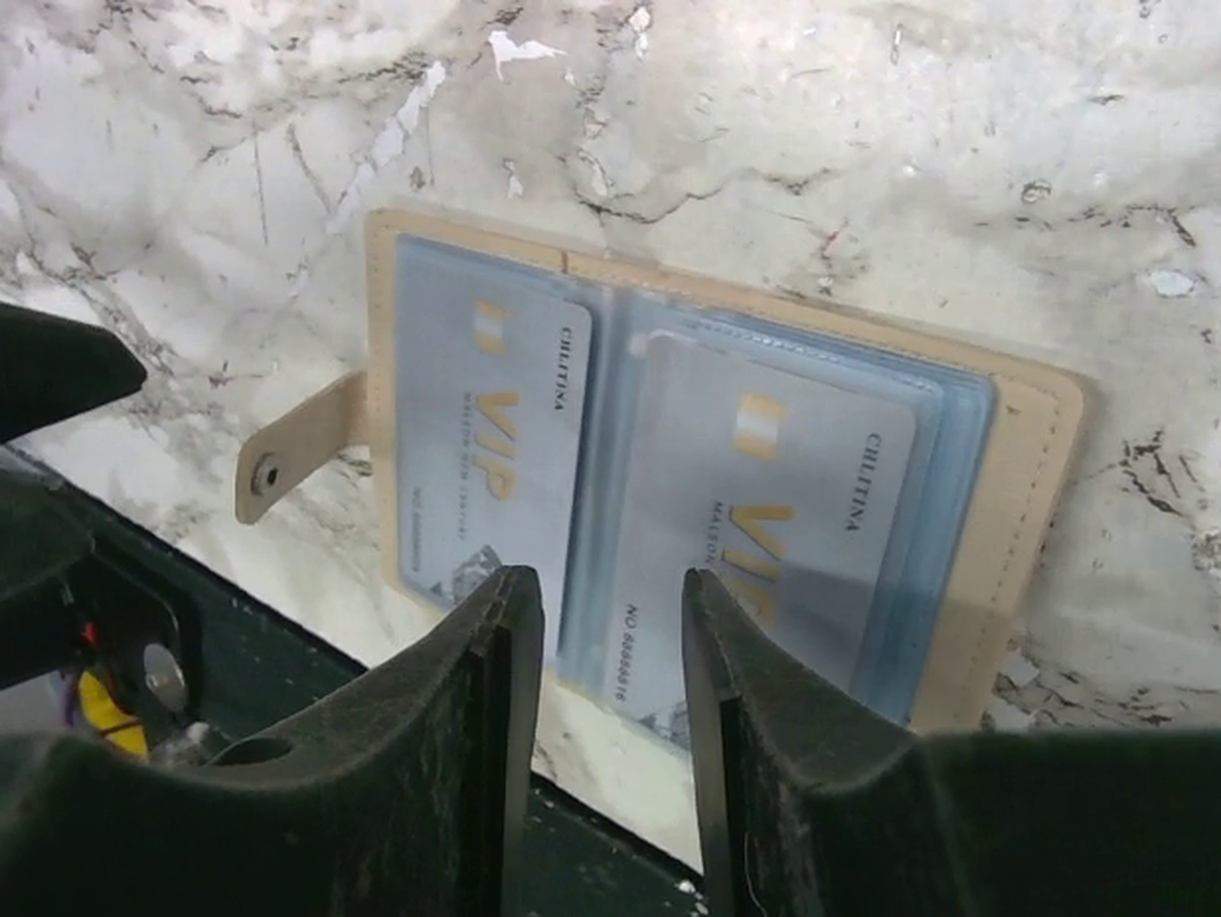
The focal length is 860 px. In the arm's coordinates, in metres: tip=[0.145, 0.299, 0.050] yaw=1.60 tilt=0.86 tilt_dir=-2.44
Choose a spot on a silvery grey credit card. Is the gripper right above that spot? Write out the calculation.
Silvery grey credit card: pixel (771, 453)
Going straight down, the gripper lands at: (701, 544)
Offset right in the image: about 0.016 m
Offset up in the image: about 0.021 m
Image right, in the arm's axes = (cos(yaw), sin(yaw)) = (cos(1.60), sin(1.60)) = (-0.029, 1.000)
Image up, in the arm's axes = (-sin(yaw), cos(yaw)) = (-1.000, -0.029)
Move = offset right * image right + offset up * image up = 0.016 * (-0.029, 1.000) + 0.021 * (-1.000, -0.029) = (-0.021, 0.015) m
New position = tip + move = (0.145, 0.299) + (-0.021, 0.015) = (0.124, 0.314) m
Length of the move = sqrt((-0.021)^2 + 0.015^2) = 0.026 m
Lined up (within 0.02 m)? 0.026 >= 0.02, so no
